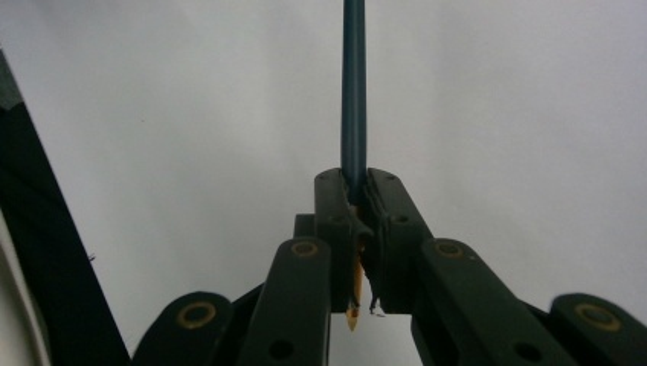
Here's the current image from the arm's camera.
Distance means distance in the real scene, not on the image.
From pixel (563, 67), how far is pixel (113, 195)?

Close to 25 centimetres.

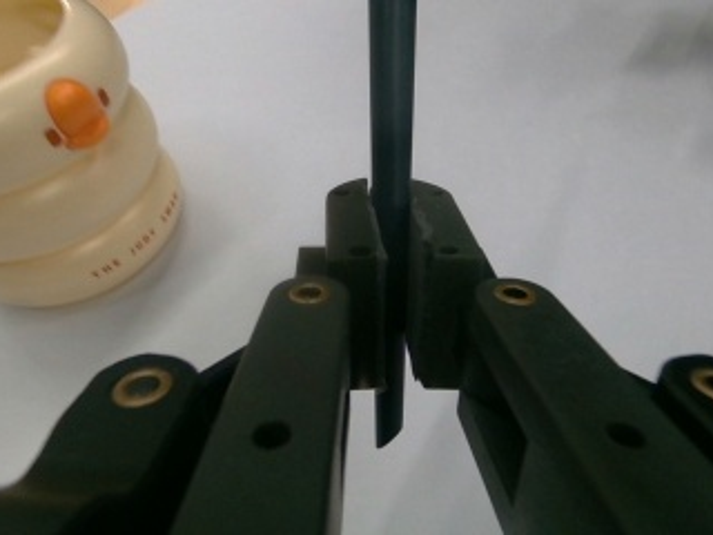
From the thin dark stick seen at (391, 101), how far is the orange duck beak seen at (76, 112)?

Close to 12 centimetres.

